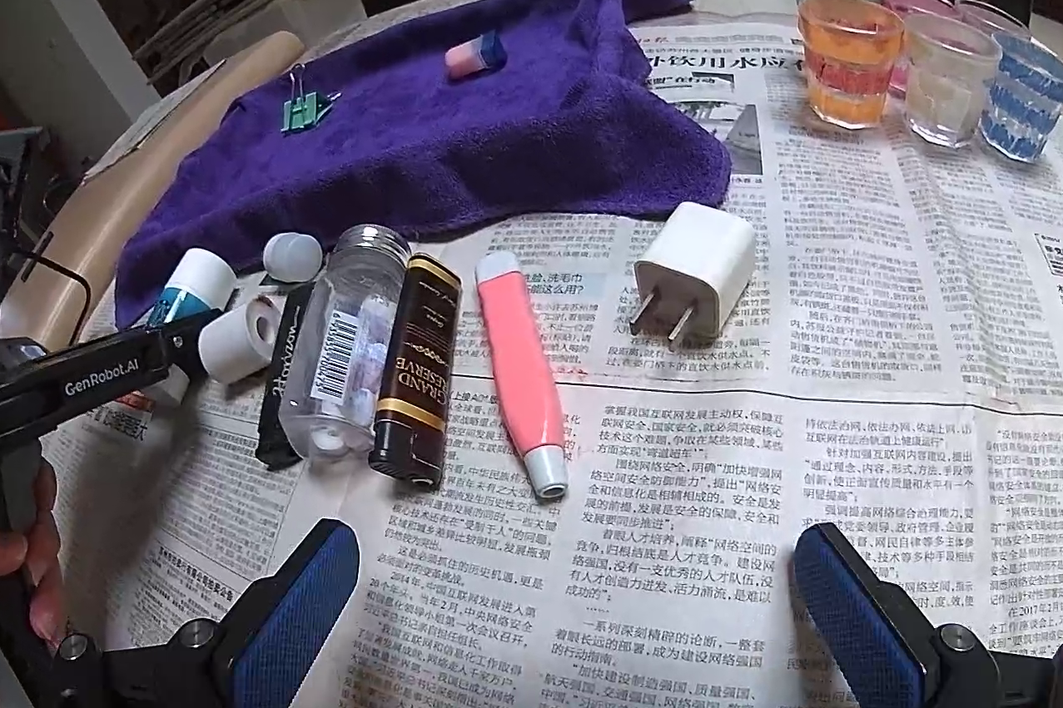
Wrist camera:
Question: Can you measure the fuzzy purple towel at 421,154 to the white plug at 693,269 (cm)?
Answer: 11.5

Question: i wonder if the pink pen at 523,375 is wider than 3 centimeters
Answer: No.

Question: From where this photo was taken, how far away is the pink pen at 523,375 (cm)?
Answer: 14.2

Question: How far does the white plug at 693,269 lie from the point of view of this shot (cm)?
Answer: 13.0

